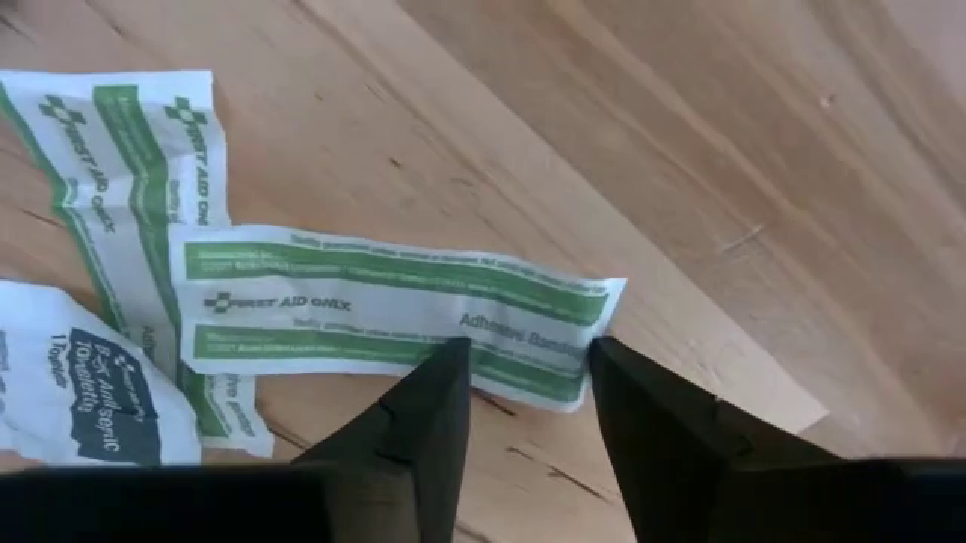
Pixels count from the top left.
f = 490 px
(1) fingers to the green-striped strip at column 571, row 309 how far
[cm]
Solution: 1.5 cm
